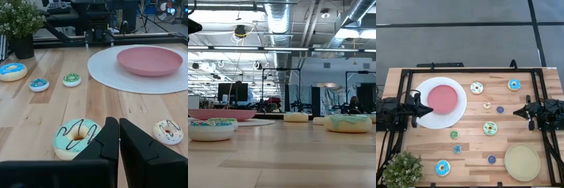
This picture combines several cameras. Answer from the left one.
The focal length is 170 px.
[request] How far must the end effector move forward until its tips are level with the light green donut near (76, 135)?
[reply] Around 13.8 centimeters
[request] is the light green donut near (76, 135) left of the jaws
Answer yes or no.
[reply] Yes
